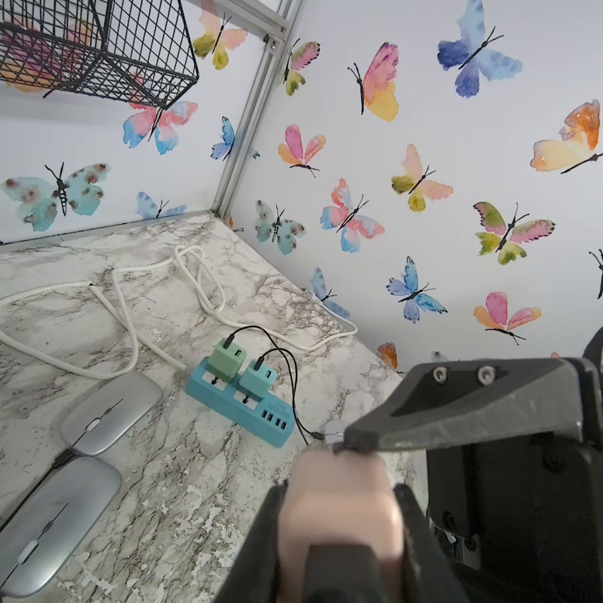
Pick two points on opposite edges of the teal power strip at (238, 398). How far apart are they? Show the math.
Physical span ≈ 15.8 cm
Edge pixels: (193, 371), (292, 431)
Span in pixels = √((292 - 193)² + (431 - 371)²) = 116 px
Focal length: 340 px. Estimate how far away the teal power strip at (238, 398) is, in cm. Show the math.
Depth = focal length · physical span / span in pixels = 340 · 15.8 / 116 = 46.3 cm
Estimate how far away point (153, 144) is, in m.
0.618
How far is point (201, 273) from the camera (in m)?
0.656
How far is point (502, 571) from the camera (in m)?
0.127
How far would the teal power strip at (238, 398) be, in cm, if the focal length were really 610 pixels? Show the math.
Depth = focal length · physical span / span in pixels = 610 · 15.8 / 116 = 83.1 cm
